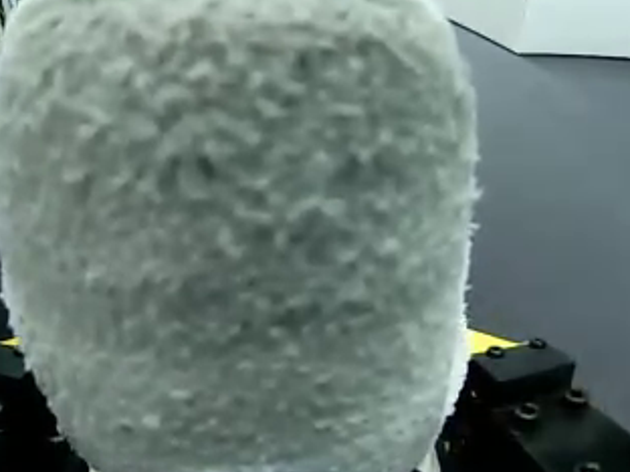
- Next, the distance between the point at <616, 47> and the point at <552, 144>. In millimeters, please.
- roughly 373 mm
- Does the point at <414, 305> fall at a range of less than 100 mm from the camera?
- yes
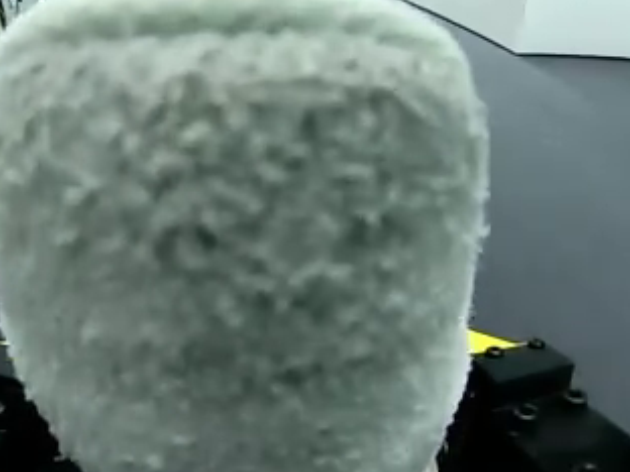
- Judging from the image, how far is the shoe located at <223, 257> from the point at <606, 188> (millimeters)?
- roughly 259 mm
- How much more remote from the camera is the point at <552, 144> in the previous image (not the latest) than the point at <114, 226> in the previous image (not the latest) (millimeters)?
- roughly 211 mm
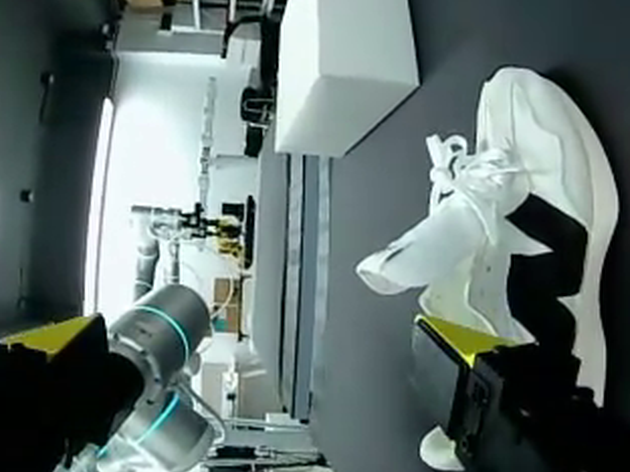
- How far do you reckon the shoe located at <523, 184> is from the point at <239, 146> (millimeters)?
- roughly 4328 mm
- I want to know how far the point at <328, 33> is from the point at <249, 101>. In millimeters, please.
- roughly 3299 mm
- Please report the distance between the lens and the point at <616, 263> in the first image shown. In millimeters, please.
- roughly 168 mm
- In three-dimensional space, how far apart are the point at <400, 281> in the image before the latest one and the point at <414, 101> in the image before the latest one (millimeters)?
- roughly 20 mm
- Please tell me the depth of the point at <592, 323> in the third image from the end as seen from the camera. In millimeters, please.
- roughly 144 mm
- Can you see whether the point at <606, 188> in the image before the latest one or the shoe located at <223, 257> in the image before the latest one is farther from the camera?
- the point at <606, 188> in the image before the latest one
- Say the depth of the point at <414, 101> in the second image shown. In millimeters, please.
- roughly 41 mm
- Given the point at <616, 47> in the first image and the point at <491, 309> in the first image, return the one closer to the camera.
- the point at <491, 309> in the first image
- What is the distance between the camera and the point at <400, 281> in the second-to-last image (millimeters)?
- roughly 48 mm
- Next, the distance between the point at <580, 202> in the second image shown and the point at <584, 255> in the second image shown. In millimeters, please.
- roughly 46 mm
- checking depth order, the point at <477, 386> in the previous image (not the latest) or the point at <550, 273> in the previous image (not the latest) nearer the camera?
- the point at <477, 386> in the previous image (not the latest)
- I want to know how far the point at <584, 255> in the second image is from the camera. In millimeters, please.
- roughly 175 mm
